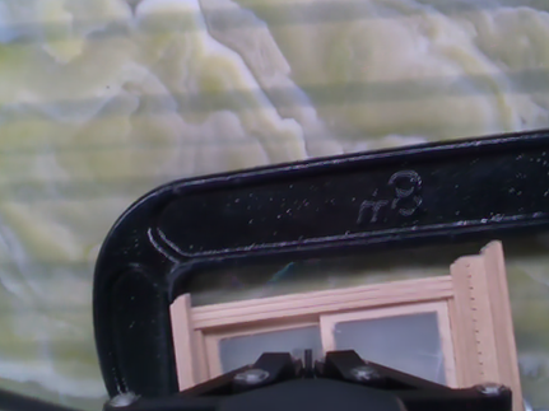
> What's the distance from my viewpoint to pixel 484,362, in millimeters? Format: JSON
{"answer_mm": 243}
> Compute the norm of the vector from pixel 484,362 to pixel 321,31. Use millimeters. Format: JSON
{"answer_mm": 170}
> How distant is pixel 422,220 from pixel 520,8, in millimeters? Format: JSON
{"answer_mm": 110}
